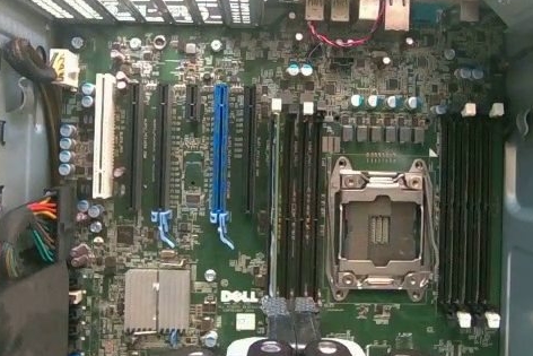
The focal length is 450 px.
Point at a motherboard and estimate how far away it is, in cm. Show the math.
Position in the image: (248, 166)
Edge pixels: (79, 195), (500, 190)
Size in pixels = √((500 − 79)² + (195 − 190)²) = 421 px
Actual size ≈ 30.8 cm
Depth = focal length × actual size / size in pixels = 450 × 30.8 / 421 = 32.9 cm
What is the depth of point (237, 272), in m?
0.322
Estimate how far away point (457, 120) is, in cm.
32.2
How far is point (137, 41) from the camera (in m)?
0.322
